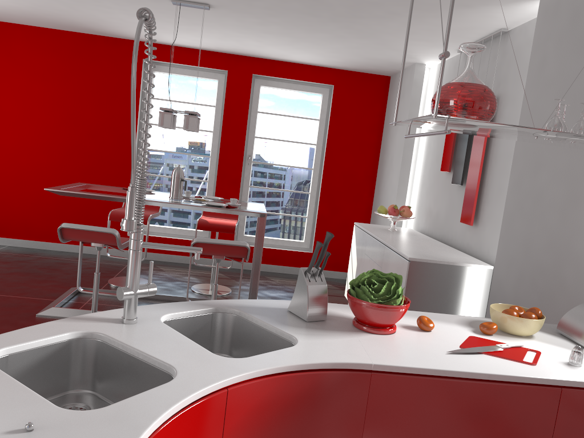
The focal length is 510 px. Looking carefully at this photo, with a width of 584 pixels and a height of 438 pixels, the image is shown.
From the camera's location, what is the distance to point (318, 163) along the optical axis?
253 inches

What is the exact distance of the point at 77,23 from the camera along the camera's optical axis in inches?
214

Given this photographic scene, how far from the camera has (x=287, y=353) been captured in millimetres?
1490

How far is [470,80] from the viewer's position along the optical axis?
1.65 meters

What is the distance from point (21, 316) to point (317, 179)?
147 inches

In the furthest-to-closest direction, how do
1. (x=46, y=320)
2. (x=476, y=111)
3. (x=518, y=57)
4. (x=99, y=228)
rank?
1. (x=46, y=320)
2. (x=518, y=57)
3. (x=99, y=228)
4. (x=476, y=111)

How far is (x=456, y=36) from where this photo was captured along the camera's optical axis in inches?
163

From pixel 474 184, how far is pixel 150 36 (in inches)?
124

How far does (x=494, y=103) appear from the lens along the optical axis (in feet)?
5.40

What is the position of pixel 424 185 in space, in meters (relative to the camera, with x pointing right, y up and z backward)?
(1.38, 0.34, -5.26)

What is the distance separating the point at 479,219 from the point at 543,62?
1.38 m

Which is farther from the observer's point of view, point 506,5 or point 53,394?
point 506,5

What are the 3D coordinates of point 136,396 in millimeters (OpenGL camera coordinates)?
(-349, -398, -1134)

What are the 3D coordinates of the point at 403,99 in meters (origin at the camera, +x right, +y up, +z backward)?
(1.24, 1.33, -5.60)

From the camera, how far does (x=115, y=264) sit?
19.2 feet

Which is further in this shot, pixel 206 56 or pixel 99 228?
pixel 206 56

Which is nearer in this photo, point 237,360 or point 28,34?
point 237,360

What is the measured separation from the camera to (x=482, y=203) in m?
3.94

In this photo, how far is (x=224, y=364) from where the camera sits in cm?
136

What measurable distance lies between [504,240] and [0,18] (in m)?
5.72

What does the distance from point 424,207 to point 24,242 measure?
4.70 metres

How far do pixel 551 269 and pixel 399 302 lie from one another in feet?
4.36

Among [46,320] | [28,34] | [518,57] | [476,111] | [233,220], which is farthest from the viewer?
[28,34]
